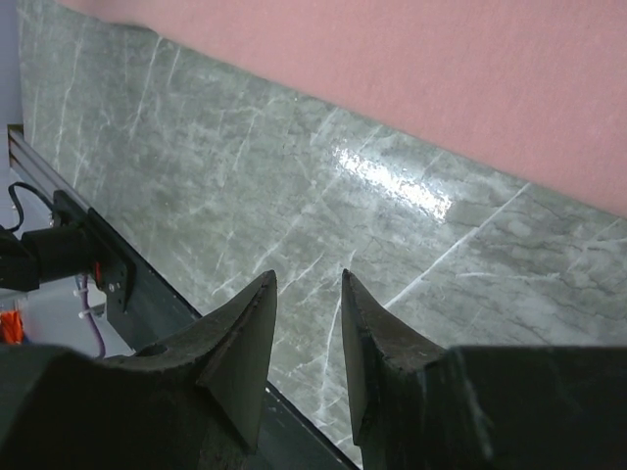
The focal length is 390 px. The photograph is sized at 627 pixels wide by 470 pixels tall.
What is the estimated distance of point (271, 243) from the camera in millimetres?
285

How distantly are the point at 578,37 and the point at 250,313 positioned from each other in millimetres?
163

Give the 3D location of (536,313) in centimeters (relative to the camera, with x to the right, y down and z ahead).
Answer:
(10.2, 3.8, 18.1)

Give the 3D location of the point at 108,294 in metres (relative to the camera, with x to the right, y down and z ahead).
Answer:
(-0.263, 0.075, 0.471)

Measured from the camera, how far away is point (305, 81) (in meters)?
0.228

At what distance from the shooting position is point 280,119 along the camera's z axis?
25.7 cm

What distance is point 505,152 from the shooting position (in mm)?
171

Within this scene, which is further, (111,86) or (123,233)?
(123,233)

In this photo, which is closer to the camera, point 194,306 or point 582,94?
point 582,94

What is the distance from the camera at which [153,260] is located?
1.319 feet

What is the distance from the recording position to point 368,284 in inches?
9.38

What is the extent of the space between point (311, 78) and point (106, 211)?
34.0cm

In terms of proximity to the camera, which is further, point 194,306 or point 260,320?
point 194,306

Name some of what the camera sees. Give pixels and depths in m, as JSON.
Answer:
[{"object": "black mounting rail", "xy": [159, 302], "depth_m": 0.405}, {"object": "pink t-shirt", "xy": [441, 78], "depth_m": 0.181}]

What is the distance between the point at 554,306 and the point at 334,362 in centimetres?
14.6

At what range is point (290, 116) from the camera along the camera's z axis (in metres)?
0.251

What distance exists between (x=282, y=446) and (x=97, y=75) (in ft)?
1.341

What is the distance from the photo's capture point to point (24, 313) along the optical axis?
775 millimetres
